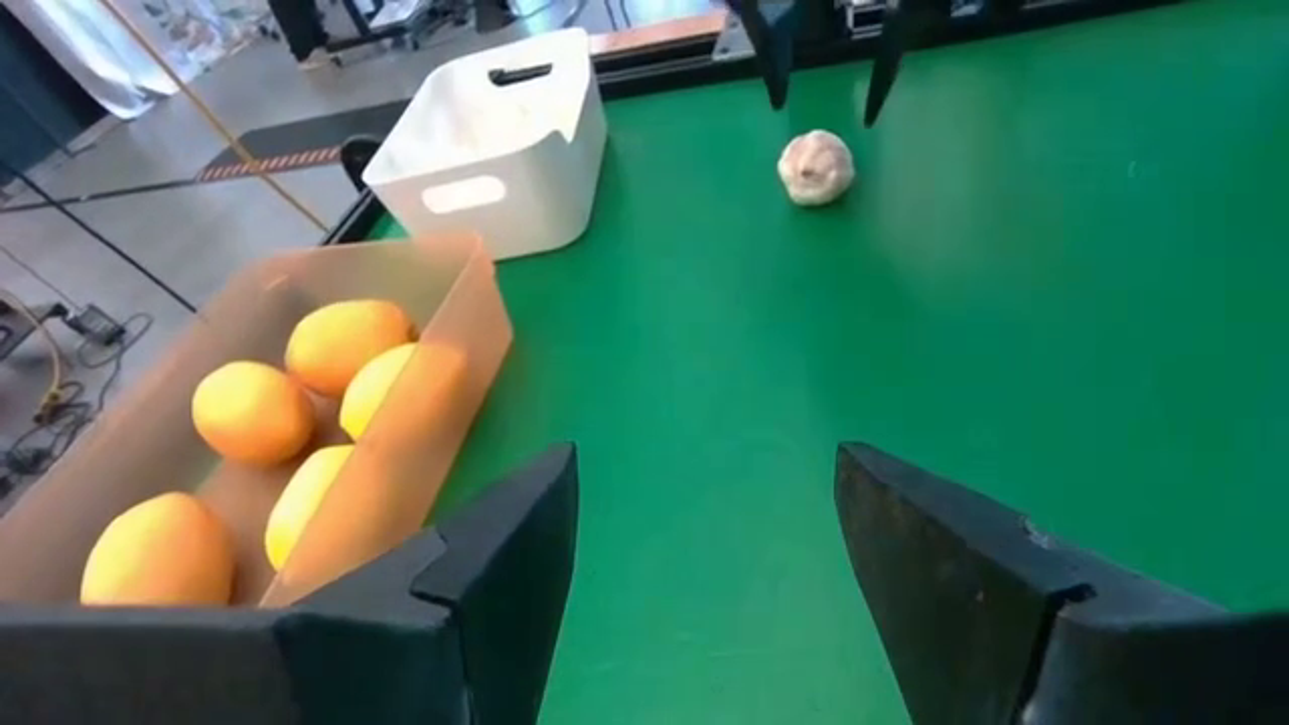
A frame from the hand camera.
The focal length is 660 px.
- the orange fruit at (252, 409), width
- It's about 6.5 cm across.
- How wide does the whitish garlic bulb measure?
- Just about 4.2 cm.
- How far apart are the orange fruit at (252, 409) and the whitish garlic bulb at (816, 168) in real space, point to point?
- That's roughly 34.8 cm.
